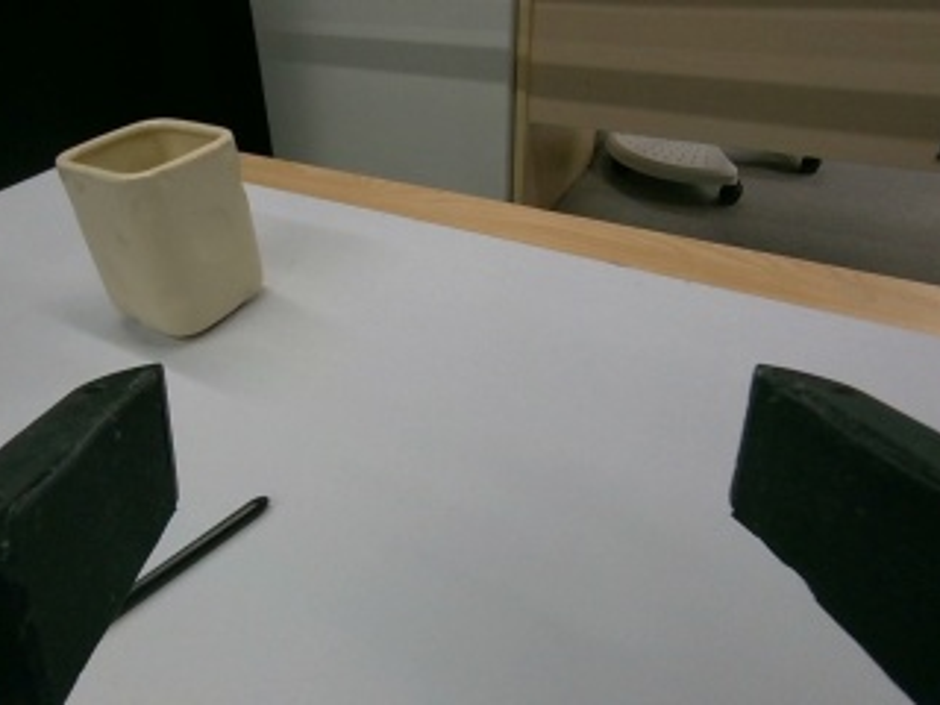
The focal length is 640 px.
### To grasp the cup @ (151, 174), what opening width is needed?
The cup @ (151, 174) measures 9.7 cm across.

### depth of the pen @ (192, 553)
Relative to the camera, the pen @ (192, 553) sits at a depth of 26.3 cm.

